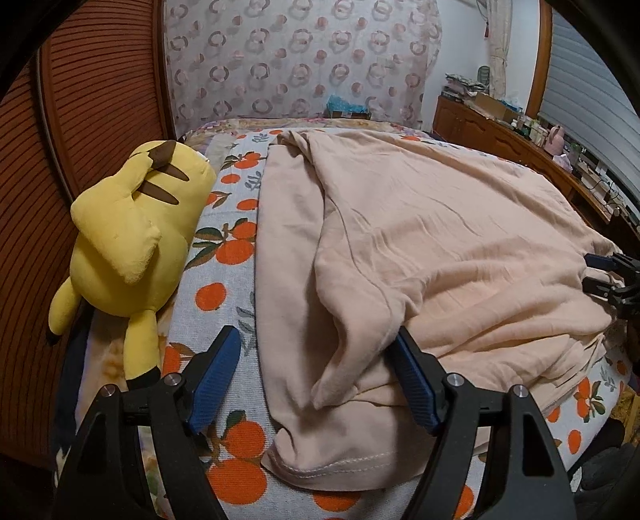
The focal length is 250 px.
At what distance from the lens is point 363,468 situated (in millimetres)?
76

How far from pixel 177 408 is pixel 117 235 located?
0.323 metres

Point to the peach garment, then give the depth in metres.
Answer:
[440, 239], 0.166 metres

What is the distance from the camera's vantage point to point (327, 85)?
1612mm

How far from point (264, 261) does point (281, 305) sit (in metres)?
0.032

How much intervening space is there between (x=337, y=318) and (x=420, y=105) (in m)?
2.422

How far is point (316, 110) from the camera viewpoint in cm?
176.3

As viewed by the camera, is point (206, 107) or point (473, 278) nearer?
point (473, 278)

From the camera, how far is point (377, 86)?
161.9 centimetres

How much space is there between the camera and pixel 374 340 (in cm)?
9.4

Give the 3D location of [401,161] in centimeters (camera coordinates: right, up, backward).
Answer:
(10.1, 12.4, -25.5)

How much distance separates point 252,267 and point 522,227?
269mm

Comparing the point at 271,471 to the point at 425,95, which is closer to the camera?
the point at 271,471

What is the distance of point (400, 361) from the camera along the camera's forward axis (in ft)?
0.311

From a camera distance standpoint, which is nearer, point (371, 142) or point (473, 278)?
point (473, 278)

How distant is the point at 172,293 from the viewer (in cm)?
41.0

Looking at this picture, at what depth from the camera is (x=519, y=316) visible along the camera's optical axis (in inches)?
4.52

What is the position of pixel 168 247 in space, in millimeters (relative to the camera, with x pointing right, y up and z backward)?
(-256, 38, -382)
